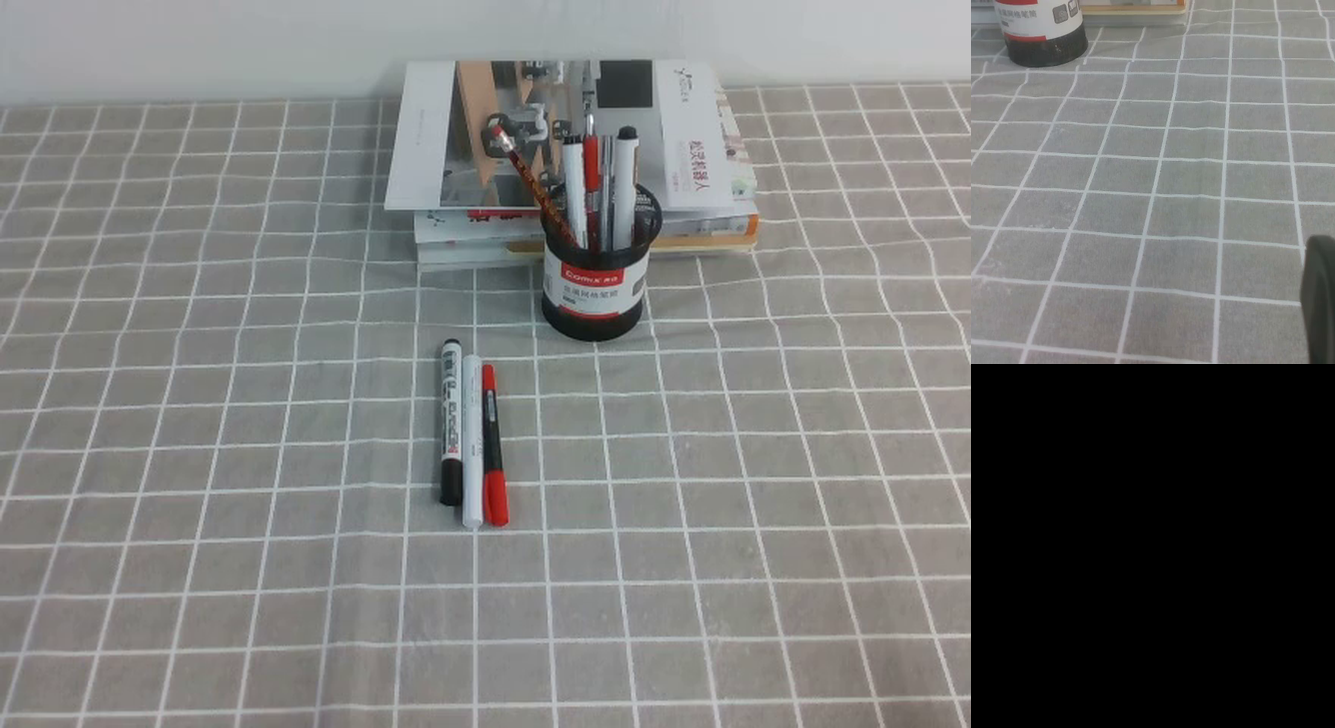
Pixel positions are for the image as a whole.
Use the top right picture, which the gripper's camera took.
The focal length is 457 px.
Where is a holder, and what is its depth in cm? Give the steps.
Location: (1040, 31)
Endpoints: (1002, 33), (1085, 33)
Span in the image = 1085 - 1002 = 83 px
Physical span ≈ 8.1 cm
Distance = focal length * physical span / span in the image = 457 * 8.1 / 83 = 44.6 cm
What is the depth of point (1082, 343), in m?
0.241
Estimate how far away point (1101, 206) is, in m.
0.315
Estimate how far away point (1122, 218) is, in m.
0.305
